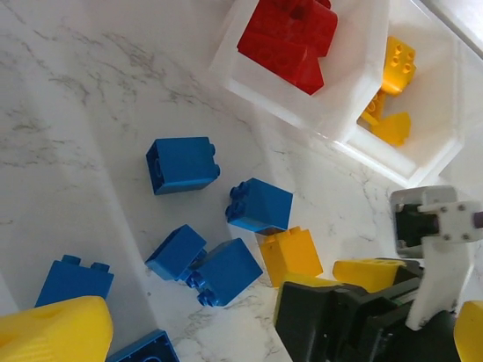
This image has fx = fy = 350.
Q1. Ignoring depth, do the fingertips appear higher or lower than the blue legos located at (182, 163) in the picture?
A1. Lower.

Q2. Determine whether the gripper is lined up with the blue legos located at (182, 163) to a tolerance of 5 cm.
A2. No.

